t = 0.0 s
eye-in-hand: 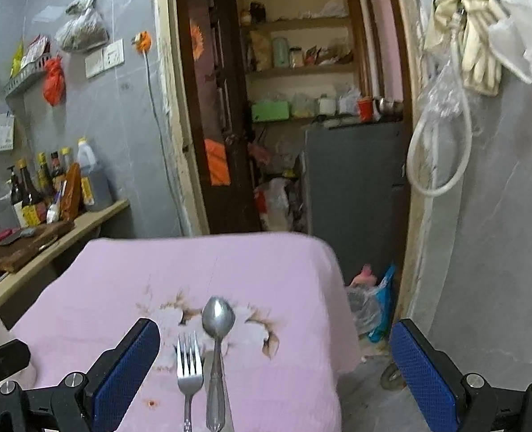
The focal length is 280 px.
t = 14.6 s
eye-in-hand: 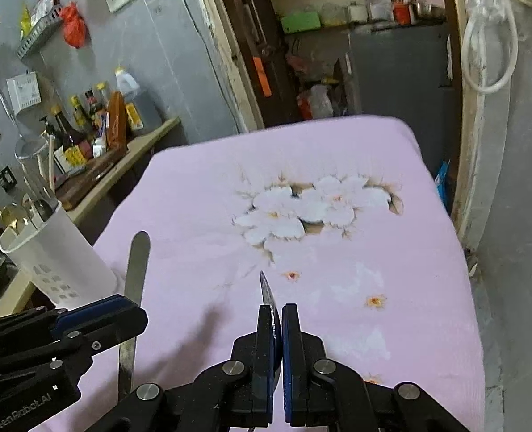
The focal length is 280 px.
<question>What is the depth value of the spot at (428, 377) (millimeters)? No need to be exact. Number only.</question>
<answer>125</answer>
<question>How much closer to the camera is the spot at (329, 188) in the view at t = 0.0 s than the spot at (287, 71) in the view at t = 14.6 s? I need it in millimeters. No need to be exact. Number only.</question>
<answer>348</answer>
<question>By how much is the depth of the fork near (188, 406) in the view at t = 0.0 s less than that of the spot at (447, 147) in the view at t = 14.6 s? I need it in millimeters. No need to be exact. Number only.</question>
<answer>866</answer>
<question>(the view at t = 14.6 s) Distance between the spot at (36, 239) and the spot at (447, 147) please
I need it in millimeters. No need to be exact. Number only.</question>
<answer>1397</answer>
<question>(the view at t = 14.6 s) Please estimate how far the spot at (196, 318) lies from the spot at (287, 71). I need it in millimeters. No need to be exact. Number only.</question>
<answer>1568</answer>
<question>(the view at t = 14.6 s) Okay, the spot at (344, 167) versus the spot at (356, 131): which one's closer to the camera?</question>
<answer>spot at (344, 167)</answer>
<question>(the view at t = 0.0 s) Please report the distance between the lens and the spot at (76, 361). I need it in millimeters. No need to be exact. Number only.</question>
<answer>230</answer>
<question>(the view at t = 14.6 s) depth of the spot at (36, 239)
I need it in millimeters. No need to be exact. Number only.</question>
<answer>176</answer>
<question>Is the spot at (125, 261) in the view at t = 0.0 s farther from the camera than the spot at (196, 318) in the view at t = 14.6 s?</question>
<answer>yes</answer>
